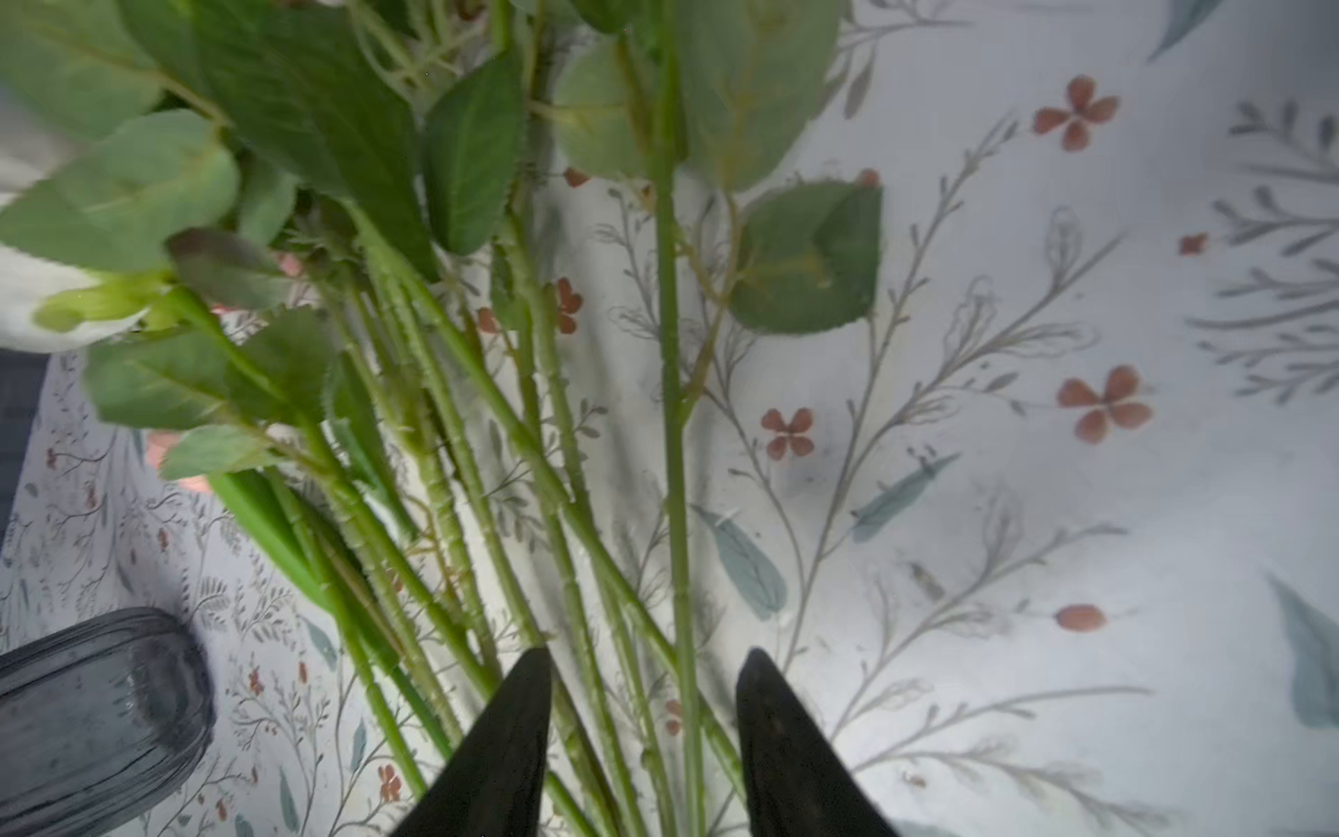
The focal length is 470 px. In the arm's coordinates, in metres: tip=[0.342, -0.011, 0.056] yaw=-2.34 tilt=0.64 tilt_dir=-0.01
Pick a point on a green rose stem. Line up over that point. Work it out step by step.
Green rose stem: pixel (537, 318)
Where the gripper would land: (710, 593)
Offset right in the picture ~ -0.048 m
Offset up in the picture ~ 0.074 m
Picture right, in the arm's axes = (cos(yaw), sin(yaw)) = (cos(-2.34), sin(-2.34)) = (-0.696, -0.718)
Picture up, in the arm's axes = (-sin(yaw), cos(yaw)) = (0.718, -0.696)
Move = offset right * picture right + offset up * picture up = -0.048 * (-0.696, -0.718) + 0.074 * (0.718, -0.696) = (0.087, -0.017) m
Goal = tip + move = (0.342, -0.011) + (0.087, -0.017) = (0.429, -0.028) m
Distance to move = sqrt(0.087**2 + (-0.017)**2) = 0.089 m
Lined up to begin with (within 0.02 m)? 0.089 >= 0.02, so no
